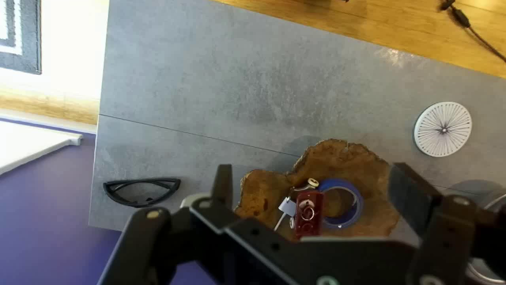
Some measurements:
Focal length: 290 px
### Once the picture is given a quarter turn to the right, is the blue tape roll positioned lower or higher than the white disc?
Higher.

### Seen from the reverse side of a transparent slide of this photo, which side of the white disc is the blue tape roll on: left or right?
Right.

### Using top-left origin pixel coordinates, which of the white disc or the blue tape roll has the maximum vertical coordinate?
The blue tape roll.

